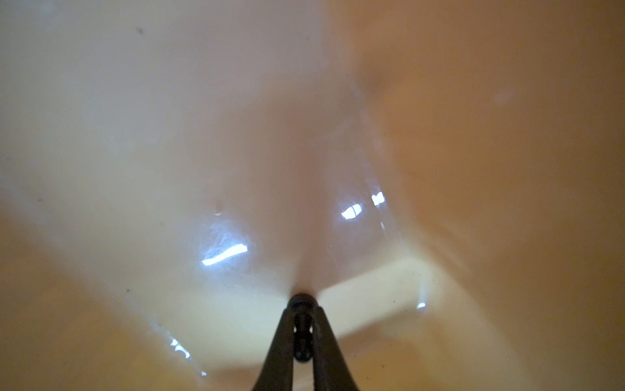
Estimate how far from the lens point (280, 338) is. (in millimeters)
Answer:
74 millimeters
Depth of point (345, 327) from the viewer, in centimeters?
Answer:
11.6 centimeters
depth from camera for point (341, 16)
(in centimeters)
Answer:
6.7 centimeters
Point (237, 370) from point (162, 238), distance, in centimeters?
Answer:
8.5 centimeters
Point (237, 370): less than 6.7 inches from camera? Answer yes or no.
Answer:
Yes
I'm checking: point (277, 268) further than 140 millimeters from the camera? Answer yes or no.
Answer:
No
